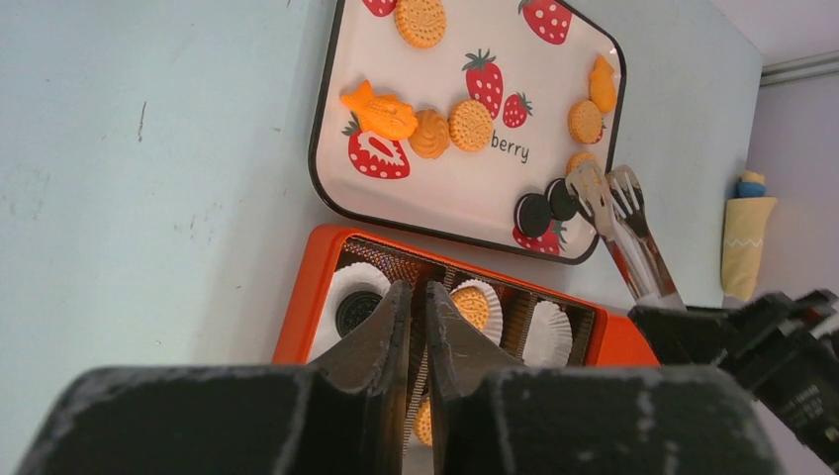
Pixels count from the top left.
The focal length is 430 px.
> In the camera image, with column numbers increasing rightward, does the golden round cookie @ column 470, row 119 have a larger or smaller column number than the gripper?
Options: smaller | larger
larger
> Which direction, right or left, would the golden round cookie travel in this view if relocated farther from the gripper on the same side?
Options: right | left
right
